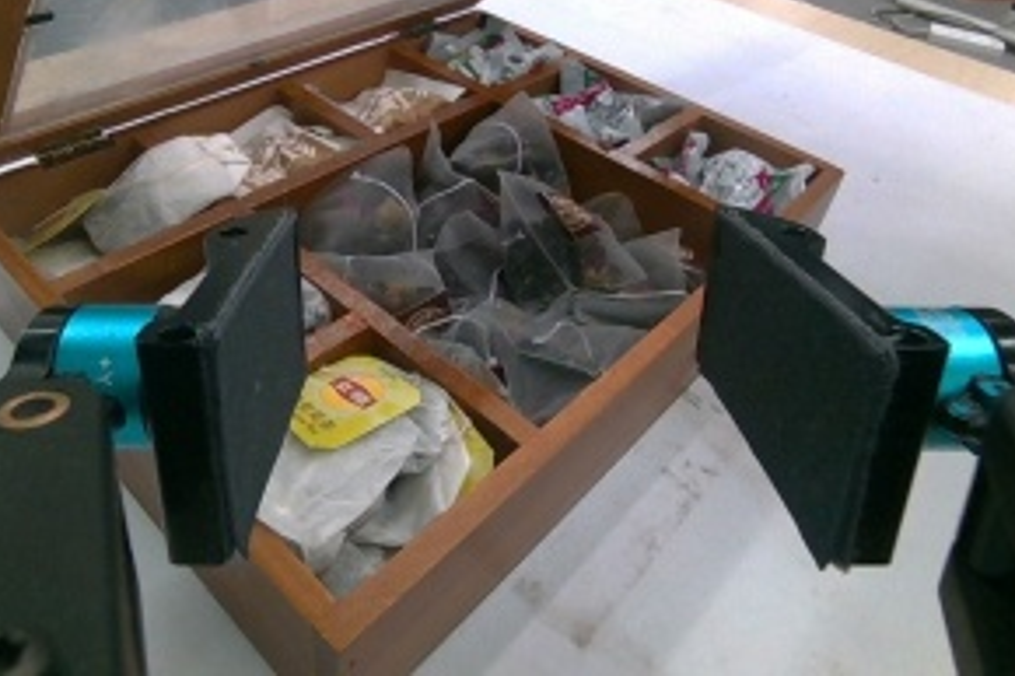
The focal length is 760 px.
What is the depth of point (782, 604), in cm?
21.0
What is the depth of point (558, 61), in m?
0.35
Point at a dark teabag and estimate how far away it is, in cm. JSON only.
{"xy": [358, 222], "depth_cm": 24.7}
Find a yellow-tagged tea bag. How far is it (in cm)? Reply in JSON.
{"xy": [358, 394], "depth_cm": 19.0}
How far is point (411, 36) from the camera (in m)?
0.36
